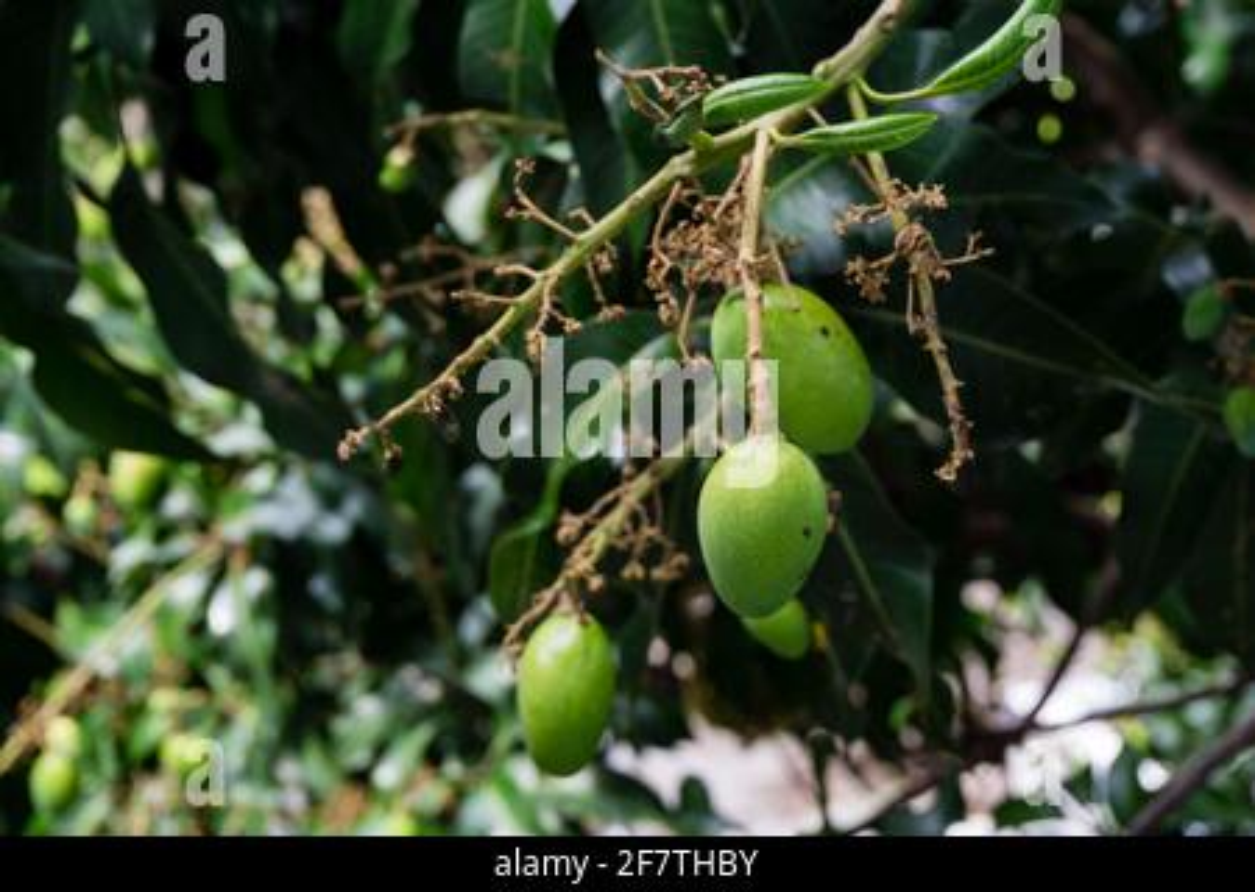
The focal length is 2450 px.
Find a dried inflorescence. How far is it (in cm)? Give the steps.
Pixel: (918, 288)
Edges: (888, 182), (957, 478)
Apparent span = √((957 − 888)² + (478 − 182)²) = 304 px
True span ≈ 11.4 cm
Depth = focal length × true span ÷ apparent span = 2450 × 11.4 ÷ 304 = 91.9 cm
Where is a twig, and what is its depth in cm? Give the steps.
Pixel: (1022, 734)
Edges: (840, 832), (1248, 675)
Apparent span = √((1248 − 840)² + (832 − 675)²) = 437 px
True span ≈ 25.6 cm
Depth = focal length × true span ÷ apparent span = 2450 × 25.6 ÷ 437 = 143.5 cm
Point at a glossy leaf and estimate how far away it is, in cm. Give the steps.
Pixel: (213, 324)
Edges: (112, 196), (327, 458)
Apparent span = √((327 − 112)² + (458 − 196)²) = 339 px
True span ≈ 19.6 cm
Depth = focal length × true span ÷ apparent span = 2450 × 19.6 ÷ 339 = 141.7 cm
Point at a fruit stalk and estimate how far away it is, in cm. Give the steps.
Pixel: (924, 316)
Edges: (854, 85), (957, 478)
Apparent span = √((957 − 854)² + (478 − 85)²) = 406 px
True span ≈ 15.2 cm
Depth = focal length × true span ÷ apparent span = 2450 × 15.2 ÷ 406 = 91.7 cm
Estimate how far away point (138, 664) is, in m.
1.895
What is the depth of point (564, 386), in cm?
116.8
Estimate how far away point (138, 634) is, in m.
1.922
